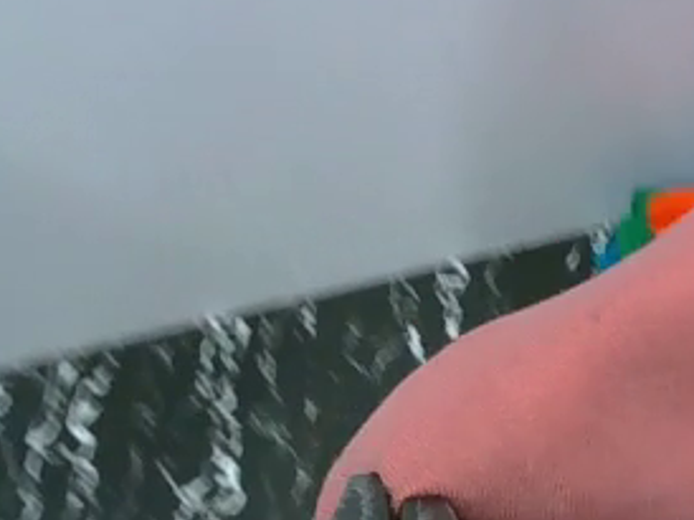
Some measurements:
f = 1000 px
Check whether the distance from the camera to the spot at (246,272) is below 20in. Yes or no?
no
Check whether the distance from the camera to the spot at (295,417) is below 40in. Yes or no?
yes
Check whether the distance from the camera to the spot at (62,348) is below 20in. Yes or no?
no
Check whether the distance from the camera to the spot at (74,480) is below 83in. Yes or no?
yes
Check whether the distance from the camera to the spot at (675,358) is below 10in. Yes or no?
yes
